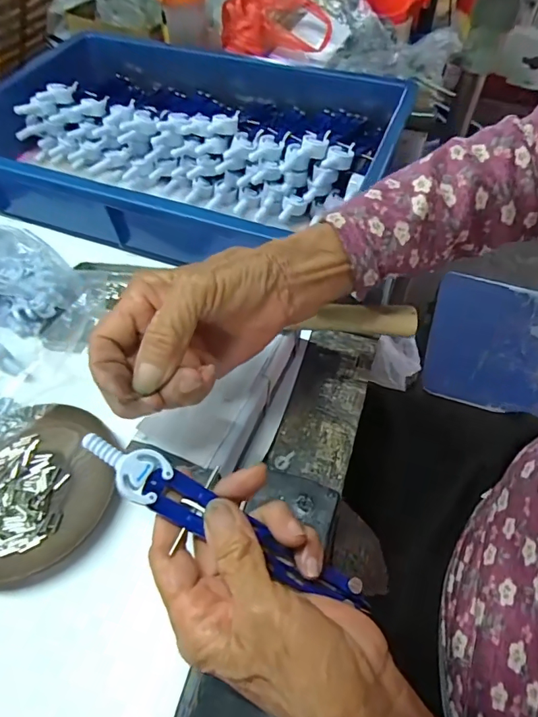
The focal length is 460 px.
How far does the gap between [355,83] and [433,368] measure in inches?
26.53

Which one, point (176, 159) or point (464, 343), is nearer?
point (176, 159)

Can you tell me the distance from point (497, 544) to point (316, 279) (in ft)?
0.63

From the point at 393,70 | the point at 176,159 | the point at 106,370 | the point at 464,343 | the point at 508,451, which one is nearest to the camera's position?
the point at 106,370

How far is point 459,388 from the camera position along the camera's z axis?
1013 millimetres

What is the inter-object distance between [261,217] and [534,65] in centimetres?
241.9

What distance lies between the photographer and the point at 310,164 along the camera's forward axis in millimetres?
447

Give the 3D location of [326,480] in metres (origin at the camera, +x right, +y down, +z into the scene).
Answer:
(0.039, 0.082, 0.308)

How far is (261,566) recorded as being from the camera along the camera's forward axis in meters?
0.19

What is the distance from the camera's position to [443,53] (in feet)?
2.24

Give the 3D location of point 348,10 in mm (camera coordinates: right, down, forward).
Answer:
(121, -531, 695)

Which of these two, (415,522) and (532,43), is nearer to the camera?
(415,522)

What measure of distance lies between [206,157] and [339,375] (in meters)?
0.28

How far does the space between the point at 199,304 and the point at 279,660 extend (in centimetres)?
15.1

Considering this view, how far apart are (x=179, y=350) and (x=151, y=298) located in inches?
1.53

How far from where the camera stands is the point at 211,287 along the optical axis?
220 mm

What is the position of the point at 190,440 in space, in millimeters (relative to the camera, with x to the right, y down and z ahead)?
(-47, 49, 274)

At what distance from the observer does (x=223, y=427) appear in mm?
282

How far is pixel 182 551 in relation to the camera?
8.35 inches

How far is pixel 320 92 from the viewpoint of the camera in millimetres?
526

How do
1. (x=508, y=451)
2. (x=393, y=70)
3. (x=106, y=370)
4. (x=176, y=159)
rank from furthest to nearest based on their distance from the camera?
(x=393, y=70) > (x=508, y=451) > (x=176, y=159) > (x=106, y=370)

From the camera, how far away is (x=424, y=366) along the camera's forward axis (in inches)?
40.41

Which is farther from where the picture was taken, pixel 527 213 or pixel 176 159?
pixel 176 159
